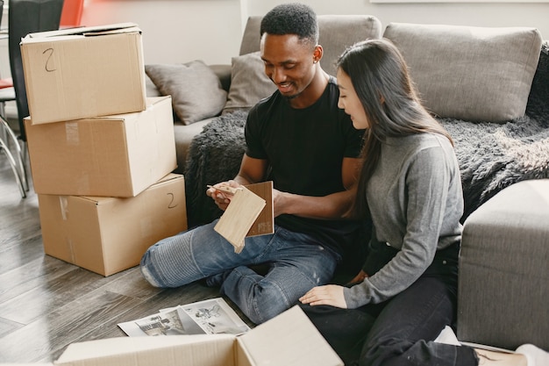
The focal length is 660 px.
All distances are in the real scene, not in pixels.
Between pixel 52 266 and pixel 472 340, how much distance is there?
151 centimetres

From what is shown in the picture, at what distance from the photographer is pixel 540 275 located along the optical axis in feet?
5.02

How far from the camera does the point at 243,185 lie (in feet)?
6.29

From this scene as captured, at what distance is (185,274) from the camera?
2107 millimetres

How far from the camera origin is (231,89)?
296 cm

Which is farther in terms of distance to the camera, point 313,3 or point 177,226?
point 313,3

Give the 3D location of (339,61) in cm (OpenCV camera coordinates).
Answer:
(17, -31, 168)

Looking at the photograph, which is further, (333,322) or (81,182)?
(81,182)

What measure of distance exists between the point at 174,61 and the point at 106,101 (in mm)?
1720

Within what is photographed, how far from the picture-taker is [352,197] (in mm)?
1927

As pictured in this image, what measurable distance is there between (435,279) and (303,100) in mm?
660

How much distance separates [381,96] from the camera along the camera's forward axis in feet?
5.33

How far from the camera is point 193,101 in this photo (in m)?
2.88

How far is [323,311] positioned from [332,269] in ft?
1.17

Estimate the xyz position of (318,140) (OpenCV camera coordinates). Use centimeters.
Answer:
(13, -13, 196)

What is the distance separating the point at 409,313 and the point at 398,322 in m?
0.04

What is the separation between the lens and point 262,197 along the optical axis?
6.04 ft

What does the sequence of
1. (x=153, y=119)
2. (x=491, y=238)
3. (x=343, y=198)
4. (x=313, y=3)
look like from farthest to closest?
(x=313, y=3)
(x=153, y=119)
(x=343, y=198)
(x=491, y=238)

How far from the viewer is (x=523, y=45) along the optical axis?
2484mm

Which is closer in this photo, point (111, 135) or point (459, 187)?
point (459, 187)

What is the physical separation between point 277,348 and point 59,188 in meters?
1.50

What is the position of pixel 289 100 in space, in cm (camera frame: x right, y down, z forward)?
(5, -25, 199)

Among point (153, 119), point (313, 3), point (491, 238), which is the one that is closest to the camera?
point (491, 238)
